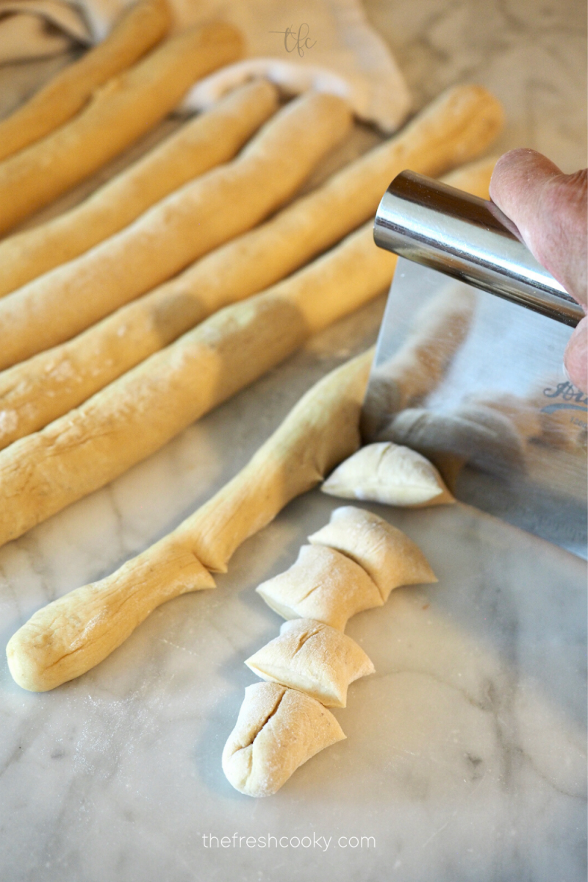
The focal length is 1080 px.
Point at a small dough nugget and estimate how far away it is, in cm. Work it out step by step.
Pixel: (388, 478)
Endpoints: (333, 472), (446, 486)
Size in pixels = √((446 − 333)² + (486 − 472)²) = 114 px
Physical size ≈ 3.0 cm
Depth = focal length × physical size ÷ size in pixels = 1080 × 3.0 ÷ 114 = 28.4 cm
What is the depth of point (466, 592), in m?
0.28
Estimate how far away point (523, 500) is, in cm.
28.7
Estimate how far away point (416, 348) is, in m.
0.28
